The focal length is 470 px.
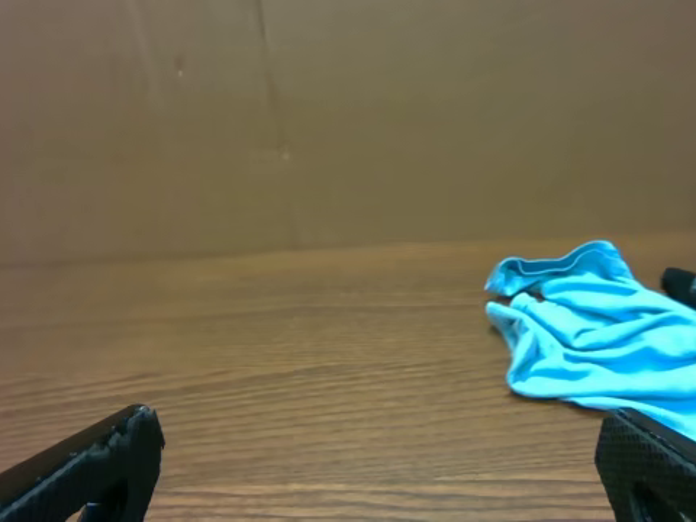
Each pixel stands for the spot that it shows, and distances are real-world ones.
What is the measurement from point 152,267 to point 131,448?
59.4cm

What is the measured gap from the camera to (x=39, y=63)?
0.568 meters

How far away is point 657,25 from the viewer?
19.62 inches

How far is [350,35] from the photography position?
531 mm

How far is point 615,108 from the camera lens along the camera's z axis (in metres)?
0.537

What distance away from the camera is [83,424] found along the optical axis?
37.8 cm

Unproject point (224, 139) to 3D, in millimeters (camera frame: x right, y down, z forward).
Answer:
(-152, -150, 592)

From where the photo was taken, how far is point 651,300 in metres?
0.375

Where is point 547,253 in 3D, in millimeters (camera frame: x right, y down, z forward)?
(246, -10, 564)

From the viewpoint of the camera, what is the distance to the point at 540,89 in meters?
0.537

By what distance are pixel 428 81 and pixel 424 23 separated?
0.062 meters

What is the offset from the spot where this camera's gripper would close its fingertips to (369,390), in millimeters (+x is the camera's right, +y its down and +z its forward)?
(11, 69, 281)

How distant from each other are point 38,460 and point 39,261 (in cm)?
72.7

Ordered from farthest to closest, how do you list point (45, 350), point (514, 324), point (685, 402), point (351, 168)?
point (351, 168)
point (45, 350)
point (514, 324)
point (685, 402)

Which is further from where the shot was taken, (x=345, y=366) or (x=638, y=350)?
(x=345, y=366)

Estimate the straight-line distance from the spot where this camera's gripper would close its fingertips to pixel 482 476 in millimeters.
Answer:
236

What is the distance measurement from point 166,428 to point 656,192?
0.611 m

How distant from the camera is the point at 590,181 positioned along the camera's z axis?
0.576m

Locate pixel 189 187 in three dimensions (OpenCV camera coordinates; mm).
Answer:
(-204, -95, 622)

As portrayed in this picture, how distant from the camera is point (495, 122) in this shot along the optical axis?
557mm

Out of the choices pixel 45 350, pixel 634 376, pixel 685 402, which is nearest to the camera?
pixel 685 402

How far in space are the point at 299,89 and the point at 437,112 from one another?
166 mm

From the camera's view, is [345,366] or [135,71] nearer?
[345,366]

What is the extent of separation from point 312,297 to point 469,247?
220 millimetres

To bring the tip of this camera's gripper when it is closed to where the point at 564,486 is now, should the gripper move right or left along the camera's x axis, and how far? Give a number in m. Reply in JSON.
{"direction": "right", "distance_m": 0.126}

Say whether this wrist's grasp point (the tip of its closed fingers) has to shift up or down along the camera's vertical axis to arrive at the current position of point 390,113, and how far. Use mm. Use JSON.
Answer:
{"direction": "up", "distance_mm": 212}

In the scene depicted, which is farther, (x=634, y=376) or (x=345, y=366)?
(x=345, y=366)
